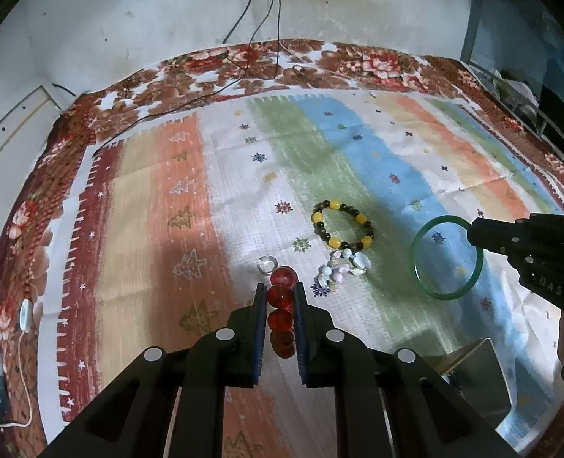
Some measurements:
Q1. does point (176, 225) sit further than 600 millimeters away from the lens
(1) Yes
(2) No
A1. 2

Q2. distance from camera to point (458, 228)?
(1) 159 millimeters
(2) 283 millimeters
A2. 2

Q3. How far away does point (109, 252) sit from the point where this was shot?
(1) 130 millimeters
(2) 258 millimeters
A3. 2

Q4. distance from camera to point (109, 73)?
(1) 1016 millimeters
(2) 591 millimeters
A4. 2

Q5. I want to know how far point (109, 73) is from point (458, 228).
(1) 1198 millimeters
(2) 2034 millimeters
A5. 1

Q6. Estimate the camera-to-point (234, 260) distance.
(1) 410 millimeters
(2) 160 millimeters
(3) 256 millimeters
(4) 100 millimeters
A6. 3

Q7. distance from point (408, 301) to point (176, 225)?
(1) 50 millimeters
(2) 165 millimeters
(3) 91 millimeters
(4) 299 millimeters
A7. 4

